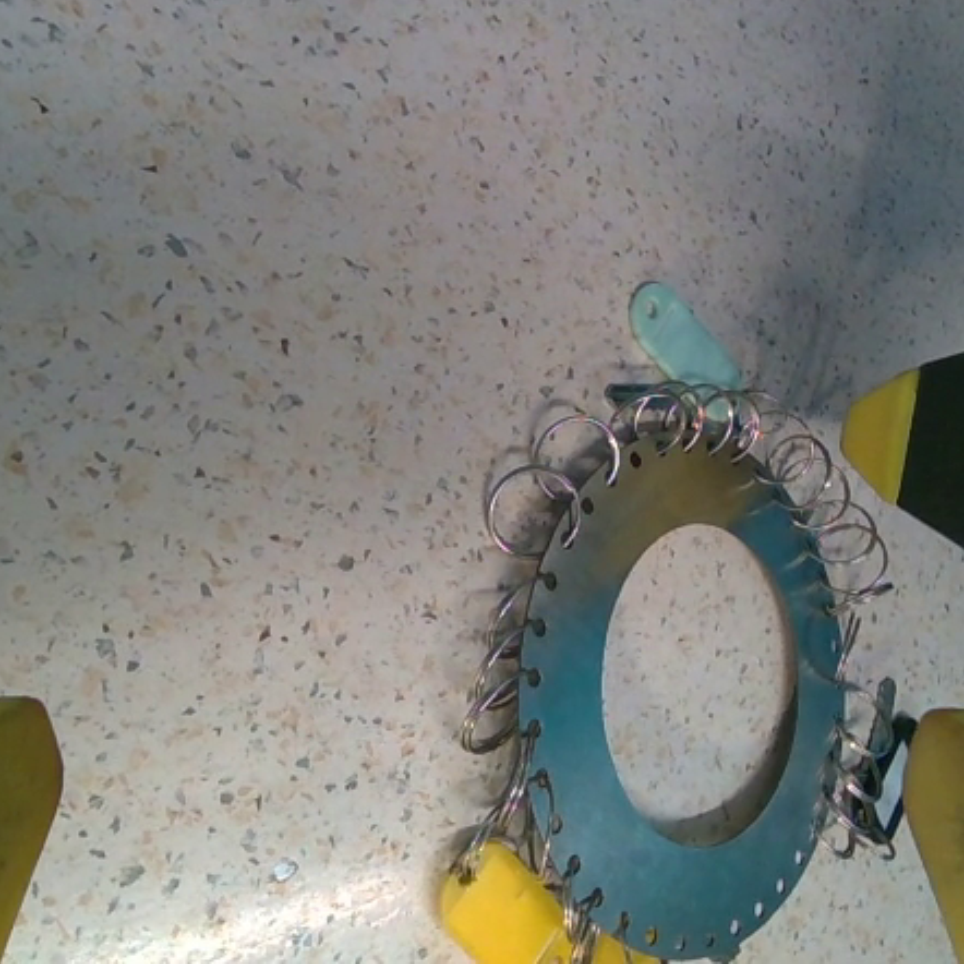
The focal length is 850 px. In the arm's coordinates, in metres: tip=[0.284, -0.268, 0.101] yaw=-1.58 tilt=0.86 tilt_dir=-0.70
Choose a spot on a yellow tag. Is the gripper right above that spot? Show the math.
Yellow tag: at (502, 919)
Where the gripper would land: (206, 669)
Gap right in the picture ≈ 0.069 m
Gap up in the picture ≈ -0.058 m
Picture right, in the arm's axes = (cos(yaw), sin(yaw)) = (cos(-1.58), sin(-1.58)) = (-0.009, -1.000)
Picture up, in the arm's axes = (-sin(yaw), cos(yaw)) = (1.000, -0.009)
Move = gap right × picture right + gap up × picture up = 0.069 × (-0.009, -1.000) + (-0.058) × (1.000, -0.009) = (-0.059, -0.068) m
Target = tip + move = (0.284, -0.268) + (-0.059, -0.068) = (0.225, -0.336) m
Length of the move = √((-0.059)² + (-0.068)²) = 0.090 m
Lined up (within 0.02 m)? 0.090 ≥ 0.02, so no
